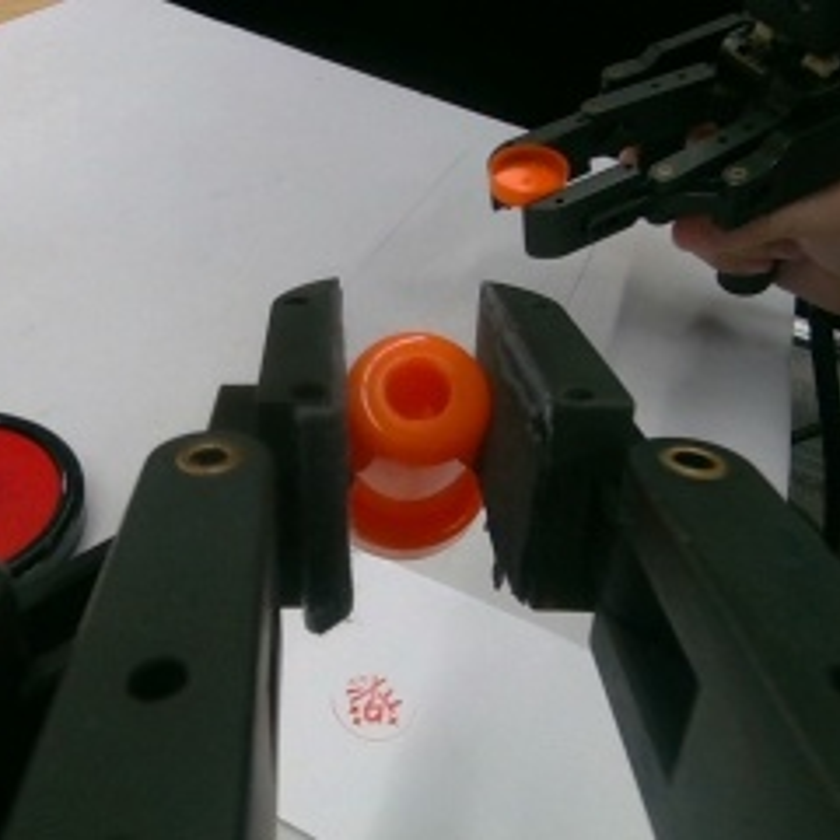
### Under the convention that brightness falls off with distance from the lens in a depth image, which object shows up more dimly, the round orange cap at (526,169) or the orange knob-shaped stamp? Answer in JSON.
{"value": "the round orange cap"}

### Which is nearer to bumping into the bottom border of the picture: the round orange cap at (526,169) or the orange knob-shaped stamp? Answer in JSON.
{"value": "the orange knob-shaped stamp"}

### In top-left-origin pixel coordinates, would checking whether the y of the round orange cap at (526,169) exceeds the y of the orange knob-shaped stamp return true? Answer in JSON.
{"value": "no"}

